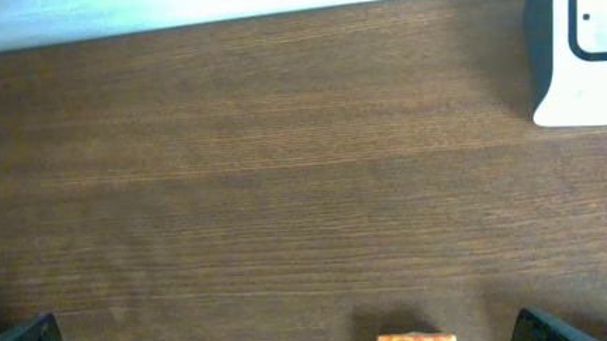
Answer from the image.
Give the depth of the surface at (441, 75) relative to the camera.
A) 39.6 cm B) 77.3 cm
A
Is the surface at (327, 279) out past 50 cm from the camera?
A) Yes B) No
B
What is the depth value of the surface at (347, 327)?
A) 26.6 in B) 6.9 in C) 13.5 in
C
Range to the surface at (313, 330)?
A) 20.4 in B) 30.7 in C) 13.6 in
C
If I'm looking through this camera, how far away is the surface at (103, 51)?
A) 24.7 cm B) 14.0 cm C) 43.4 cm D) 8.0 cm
C
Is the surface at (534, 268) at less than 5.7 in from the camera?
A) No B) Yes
A
